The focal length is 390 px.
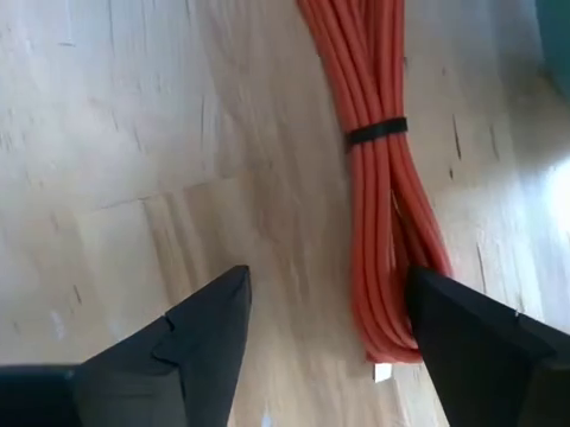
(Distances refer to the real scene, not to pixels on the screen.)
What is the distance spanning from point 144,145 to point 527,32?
0.413 feet

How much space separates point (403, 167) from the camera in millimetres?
105

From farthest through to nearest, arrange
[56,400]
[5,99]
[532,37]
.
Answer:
[532,37]
[5,99]
[56,400]

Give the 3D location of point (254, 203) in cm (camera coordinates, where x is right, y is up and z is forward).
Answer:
(-0.9, 0.3, 11.3)

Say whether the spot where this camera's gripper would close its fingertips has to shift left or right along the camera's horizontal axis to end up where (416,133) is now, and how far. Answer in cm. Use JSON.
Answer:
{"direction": "right", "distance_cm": 2.8}

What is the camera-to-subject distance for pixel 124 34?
0.341 ft

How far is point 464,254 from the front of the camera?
126 mm

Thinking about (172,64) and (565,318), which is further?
(565,318)

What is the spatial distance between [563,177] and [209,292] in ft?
0.415

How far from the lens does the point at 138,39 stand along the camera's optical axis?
0.105 metres

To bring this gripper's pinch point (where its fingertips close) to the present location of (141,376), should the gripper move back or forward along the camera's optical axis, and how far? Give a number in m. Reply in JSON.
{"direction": "back", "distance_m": 0.062}

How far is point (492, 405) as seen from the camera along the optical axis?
0.067 metres

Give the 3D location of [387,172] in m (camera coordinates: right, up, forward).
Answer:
(0.028, 0.011, 0.105)

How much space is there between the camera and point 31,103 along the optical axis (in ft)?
0.330

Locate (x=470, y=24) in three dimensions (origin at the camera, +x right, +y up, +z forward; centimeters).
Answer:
(5.9, 6.0, 12.0)

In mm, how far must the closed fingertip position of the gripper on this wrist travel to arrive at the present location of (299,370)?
32

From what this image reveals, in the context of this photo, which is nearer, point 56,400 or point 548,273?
point 56,400

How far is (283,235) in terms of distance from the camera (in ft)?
0.376

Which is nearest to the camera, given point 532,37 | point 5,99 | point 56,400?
point 56,400

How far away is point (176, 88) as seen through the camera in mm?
107

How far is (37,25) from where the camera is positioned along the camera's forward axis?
10.0 centimetres

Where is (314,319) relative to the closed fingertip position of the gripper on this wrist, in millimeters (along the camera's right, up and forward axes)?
(-5, -14, 9)

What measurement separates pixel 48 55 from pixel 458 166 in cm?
12.3

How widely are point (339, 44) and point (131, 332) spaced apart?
9.8 centimetres

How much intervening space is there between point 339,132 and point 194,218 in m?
0.050

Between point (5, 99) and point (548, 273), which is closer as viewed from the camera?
point (5, 99)

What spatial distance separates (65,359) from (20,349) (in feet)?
0.038
